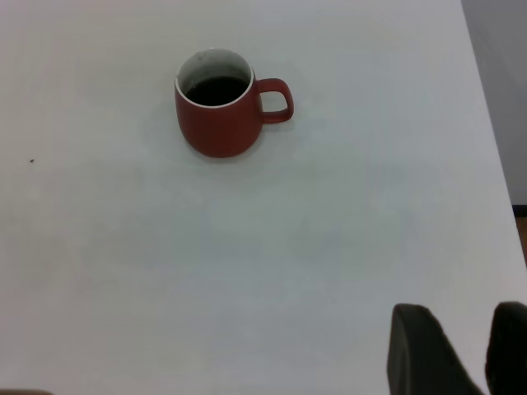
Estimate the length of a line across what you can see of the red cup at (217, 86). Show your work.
Actual size ~ 11.0 cm
Opposite edges: (194, 54), (255, 139)
Size in the image = sqrt((255 - 194)**2 + (139 - 54)**2) = 105 px
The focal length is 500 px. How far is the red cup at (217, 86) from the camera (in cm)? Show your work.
Depth = focal length * actual size / size in the image = 500 * 11.0 / 105 = 52.4 cm
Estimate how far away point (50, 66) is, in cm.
64.3
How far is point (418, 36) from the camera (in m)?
0.650
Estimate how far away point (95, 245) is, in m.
0.518
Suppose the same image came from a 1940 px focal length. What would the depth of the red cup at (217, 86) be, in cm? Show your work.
Depth = focal length * actual size / size in the image = 1940 * 11.0 / 105 = 203.2 cm
